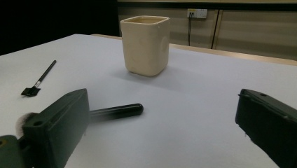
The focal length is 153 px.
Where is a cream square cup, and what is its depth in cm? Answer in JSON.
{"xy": [145, 45], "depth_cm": 28.0}
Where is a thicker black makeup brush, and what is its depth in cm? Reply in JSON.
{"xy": [115, 112], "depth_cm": 21.7}
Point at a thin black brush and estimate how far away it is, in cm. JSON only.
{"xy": [38, 83], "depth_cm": 31.3}
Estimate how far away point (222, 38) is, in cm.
138.4
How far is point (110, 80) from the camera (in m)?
0.318
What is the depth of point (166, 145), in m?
0.182
